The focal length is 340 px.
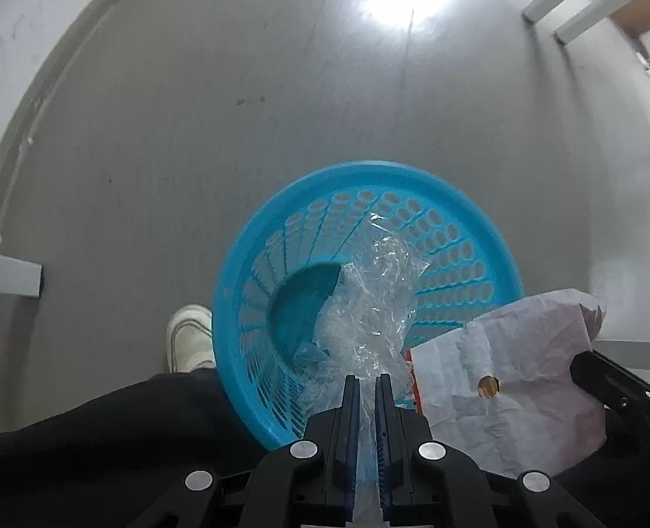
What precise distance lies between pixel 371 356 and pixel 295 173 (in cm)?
42.6

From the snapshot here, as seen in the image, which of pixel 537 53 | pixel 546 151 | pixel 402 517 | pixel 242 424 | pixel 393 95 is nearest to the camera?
pixel 402 517

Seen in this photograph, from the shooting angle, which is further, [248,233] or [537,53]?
[537,53]

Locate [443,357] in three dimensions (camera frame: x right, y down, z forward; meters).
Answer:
(0.077, 0.060, 0.204)

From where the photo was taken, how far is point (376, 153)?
54.3 centimetres

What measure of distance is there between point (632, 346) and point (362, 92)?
65.7 centimetres

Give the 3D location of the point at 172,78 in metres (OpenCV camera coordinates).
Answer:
(-0.284, -0.342, 0.496)

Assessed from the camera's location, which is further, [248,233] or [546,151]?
[546,151]

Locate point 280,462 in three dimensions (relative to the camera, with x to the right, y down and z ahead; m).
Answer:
(-0.012, 0.048, 0.071)

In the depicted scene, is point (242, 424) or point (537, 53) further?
point (537, 53)

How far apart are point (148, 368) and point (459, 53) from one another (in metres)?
0.877

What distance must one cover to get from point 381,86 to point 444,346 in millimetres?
534

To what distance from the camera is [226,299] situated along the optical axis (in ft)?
0.756

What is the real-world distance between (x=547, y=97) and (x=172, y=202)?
0.917m

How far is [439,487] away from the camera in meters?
0.061

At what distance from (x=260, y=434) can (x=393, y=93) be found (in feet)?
1.955

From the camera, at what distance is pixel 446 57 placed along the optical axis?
2.033ft

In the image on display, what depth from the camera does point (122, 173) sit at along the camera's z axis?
458mm

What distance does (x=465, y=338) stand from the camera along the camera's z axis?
201 mm

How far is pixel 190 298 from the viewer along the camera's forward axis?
45.2 centimetres

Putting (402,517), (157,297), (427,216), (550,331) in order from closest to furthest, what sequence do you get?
(402,517) < (550,331) < (427,216) < (157,297)

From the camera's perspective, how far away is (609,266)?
635 mm

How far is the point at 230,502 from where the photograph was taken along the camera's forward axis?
0.063 m
